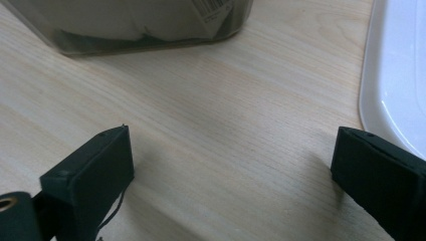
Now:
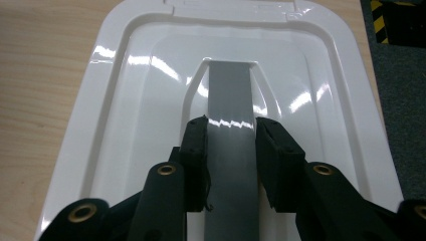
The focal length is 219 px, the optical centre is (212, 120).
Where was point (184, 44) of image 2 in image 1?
out of view
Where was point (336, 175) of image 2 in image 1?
on the gripper
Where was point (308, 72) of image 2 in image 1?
out of view
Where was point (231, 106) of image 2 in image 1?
out of view
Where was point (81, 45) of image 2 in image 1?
out of view
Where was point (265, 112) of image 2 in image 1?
out of view
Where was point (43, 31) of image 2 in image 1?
out of view
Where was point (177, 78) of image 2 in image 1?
out of view
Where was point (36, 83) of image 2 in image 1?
out of view
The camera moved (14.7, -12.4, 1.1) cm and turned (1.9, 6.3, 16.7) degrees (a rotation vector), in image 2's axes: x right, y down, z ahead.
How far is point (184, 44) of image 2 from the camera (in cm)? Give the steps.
Match in image 1: out of view, so can't triangulate
Estimated depth ≈ 16.3 cm
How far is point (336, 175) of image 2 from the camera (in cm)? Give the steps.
Match in image 1: it moves with the camera, so can't triangulate
Estimated depth ≈ 6.7 cm
